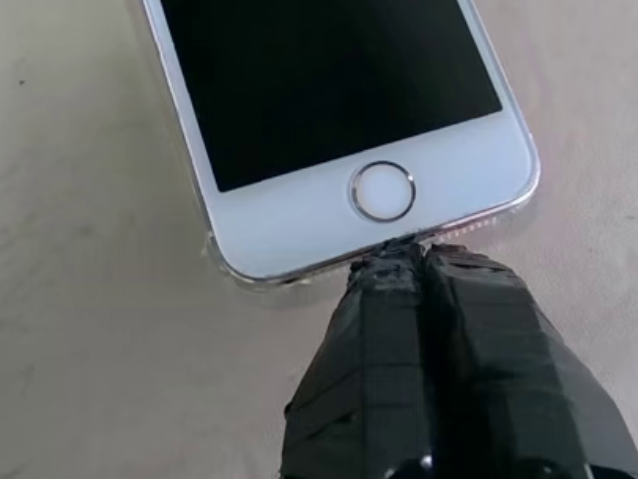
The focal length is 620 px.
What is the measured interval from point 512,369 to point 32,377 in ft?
0.261

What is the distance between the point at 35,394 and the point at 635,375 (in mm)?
104

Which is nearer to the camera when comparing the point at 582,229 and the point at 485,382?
the point at 485,382

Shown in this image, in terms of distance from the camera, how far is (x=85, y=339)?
0.107 meters

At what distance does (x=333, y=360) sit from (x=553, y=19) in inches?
3.45

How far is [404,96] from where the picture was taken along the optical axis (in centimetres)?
11.1

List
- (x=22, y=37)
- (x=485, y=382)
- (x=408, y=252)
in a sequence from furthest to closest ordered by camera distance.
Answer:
(x=22, y=37) > (x=408, y=252) > (x=485, y=382)

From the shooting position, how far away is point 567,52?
118 mm

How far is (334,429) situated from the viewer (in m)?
0.062

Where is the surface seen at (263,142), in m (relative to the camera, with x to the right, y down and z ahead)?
(-0.009, -0.017, 0.108)

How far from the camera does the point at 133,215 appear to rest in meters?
0.110

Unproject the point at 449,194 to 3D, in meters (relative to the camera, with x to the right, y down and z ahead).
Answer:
(0.023, -0.008, 0.109)

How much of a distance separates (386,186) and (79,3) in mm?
66

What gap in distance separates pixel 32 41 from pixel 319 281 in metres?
0.068

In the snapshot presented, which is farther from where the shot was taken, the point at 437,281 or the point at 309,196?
the point at 309,196

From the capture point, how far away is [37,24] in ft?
0.377

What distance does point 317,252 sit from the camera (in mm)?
105

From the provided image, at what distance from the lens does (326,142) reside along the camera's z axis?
108 mm

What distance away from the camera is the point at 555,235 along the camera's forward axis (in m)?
0.112

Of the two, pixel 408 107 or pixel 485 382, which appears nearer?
pixel 485 382

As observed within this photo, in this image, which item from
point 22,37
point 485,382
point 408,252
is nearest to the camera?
point 485,382

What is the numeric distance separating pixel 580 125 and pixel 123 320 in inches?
3.58

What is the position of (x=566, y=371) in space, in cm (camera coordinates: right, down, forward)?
(2.6, 1.4, 6.5)
